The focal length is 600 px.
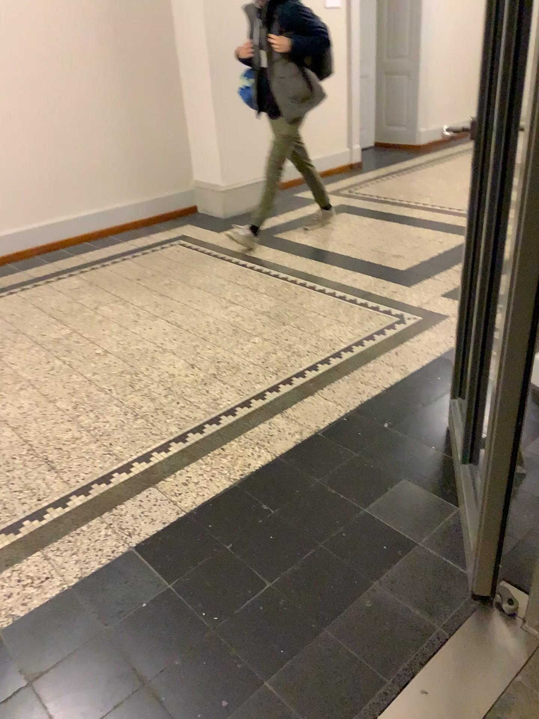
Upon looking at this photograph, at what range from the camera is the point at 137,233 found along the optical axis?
15.9 feet

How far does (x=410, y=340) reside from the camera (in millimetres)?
2955

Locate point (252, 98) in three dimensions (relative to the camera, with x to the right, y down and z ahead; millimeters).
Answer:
(-114, -1845, 4348)

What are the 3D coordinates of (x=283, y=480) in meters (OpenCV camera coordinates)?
(0.05, 0.44, 2.05)

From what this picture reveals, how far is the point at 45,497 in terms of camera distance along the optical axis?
6.72 feet

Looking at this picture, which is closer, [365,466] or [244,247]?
[365,466]

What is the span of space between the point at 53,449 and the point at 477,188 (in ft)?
5.80

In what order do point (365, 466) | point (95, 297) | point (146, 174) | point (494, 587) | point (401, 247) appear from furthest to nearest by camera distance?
point (146, 174) > point (401, 247) > point (95, 297) > point (365, 466) > point (494, 587)

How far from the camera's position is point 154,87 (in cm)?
479

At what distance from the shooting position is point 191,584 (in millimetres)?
1668

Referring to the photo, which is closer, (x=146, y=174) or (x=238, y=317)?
(x=238, y=317)

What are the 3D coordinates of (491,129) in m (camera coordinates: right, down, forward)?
(0.54, -0.54, 1.45)

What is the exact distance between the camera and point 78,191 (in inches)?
179

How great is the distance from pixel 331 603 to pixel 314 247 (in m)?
3.01

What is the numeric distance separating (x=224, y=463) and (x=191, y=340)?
109 centimetres

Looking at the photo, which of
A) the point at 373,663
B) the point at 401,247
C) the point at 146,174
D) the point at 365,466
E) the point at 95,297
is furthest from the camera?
the point at 146,174

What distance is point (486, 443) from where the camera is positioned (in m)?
1.36

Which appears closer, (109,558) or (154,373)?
(109,558)

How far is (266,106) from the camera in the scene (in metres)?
4.30

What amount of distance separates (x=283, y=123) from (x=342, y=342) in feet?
6.80

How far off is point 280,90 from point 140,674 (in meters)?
3.64

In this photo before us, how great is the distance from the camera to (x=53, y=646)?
152 centimetres

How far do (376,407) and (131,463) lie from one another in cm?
98
